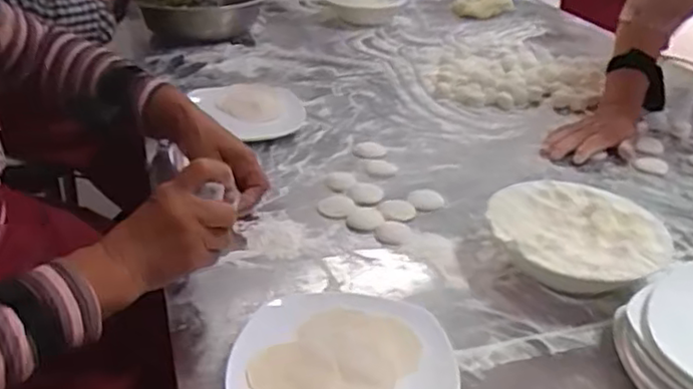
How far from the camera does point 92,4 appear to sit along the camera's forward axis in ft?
3.452

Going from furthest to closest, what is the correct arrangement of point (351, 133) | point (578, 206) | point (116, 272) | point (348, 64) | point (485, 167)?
point (348, 64) → point (351, 133) → point (485, 167) → point (578, 206) → point (116, 272)

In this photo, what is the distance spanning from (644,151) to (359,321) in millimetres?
564

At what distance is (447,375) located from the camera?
553 mm

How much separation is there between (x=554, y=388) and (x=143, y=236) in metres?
0.364

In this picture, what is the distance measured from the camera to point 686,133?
40.48 inches

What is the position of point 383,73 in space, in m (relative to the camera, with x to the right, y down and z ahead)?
(0.065, -0.212, 1.194)

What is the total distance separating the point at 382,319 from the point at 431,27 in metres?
1.063

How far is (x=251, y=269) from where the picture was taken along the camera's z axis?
697mm

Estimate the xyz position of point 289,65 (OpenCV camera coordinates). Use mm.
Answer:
(-104, -234, 1236)

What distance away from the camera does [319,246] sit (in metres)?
0.735

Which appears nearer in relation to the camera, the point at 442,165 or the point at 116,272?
the point at 116,272

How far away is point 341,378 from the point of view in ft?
1.803

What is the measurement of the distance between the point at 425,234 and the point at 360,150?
8.98 inches

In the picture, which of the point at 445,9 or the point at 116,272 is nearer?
the point at 116,272

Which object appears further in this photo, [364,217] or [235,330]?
[364,217]

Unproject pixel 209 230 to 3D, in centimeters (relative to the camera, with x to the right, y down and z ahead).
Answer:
(-12.0, 3.1, 59.4)

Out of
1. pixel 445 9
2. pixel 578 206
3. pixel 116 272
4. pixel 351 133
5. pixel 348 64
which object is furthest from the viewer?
pixel 445 9

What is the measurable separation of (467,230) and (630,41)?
0.485 meters

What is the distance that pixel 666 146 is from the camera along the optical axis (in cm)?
99.5

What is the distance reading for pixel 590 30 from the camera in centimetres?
152.4

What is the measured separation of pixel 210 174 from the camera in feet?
1.967

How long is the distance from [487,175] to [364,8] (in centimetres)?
71.5
